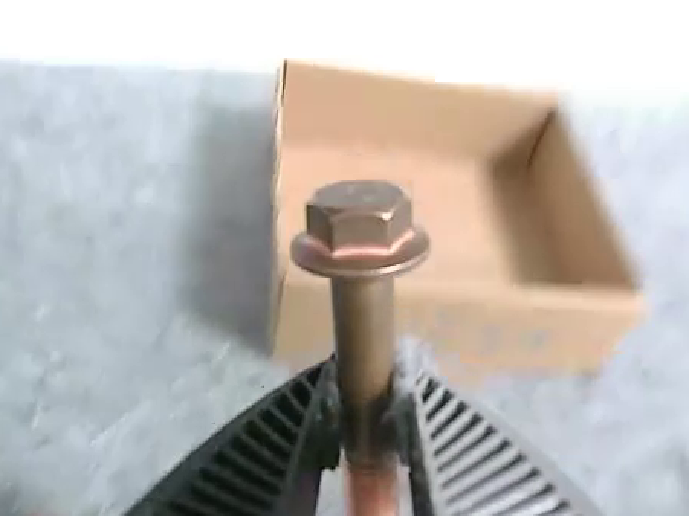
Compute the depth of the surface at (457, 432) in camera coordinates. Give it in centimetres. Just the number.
10.1
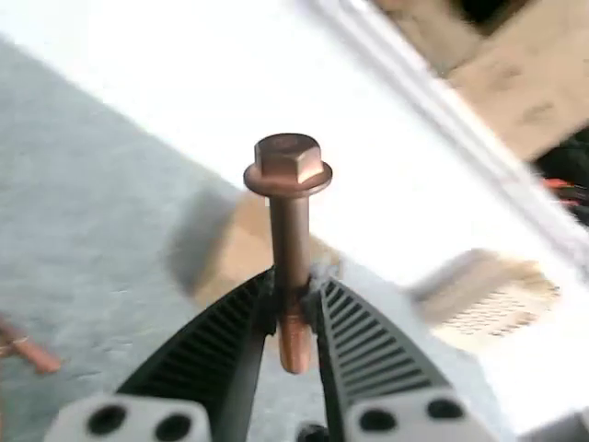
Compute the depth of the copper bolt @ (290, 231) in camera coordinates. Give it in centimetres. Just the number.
11.1
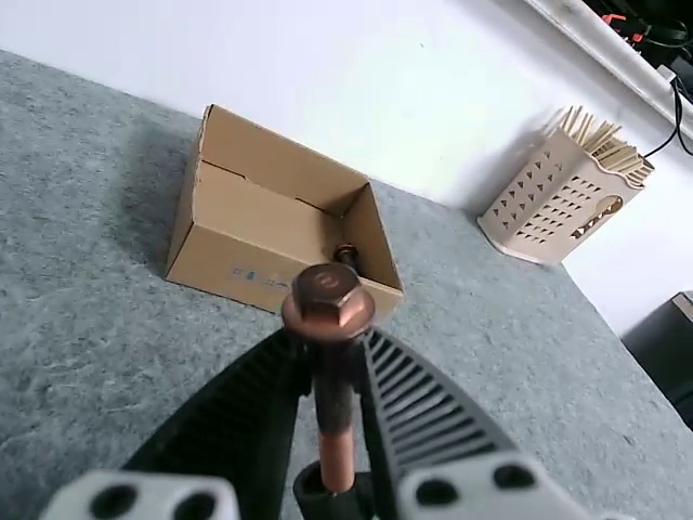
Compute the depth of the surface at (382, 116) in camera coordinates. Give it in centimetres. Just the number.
54.2
